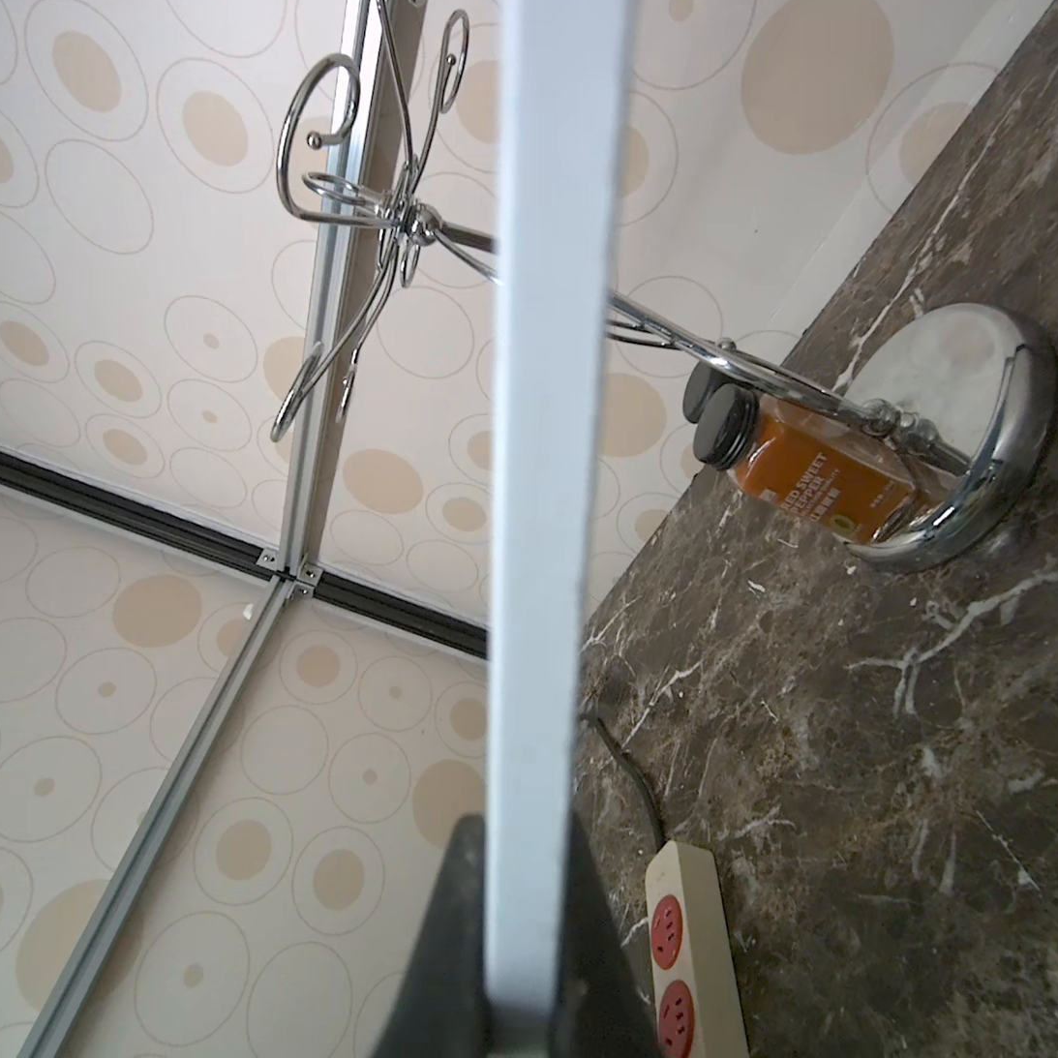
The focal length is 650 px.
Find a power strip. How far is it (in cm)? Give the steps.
Location: (691, 963)
Edge pixels: (653, 958), (729, 945)
Size in pixels = √((729 − 653)² + (958 − 945)²) = 77 px
True size ≈ 4.7 cm
Distance from the camera = focal length × true size / size in pixels = 650 × 4.7 / 77 = 39.7 cm
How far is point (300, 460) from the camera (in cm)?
77.6
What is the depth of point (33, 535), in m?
0.856
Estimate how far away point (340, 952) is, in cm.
70.3
